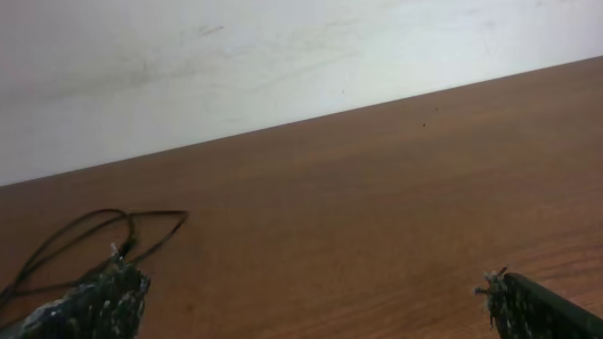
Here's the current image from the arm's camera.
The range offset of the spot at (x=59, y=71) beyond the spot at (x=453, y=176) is 14.0 centimeters.
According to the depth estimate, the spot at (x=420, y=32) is 58.3 centimeters from the camera.
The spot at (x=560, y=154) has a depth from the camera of 40.9 centimeters.
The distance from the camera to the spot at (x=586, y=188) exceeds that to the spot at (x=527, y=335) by 27.0 centimeters.
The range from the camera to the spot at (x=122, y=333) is 9.0 centimeters.
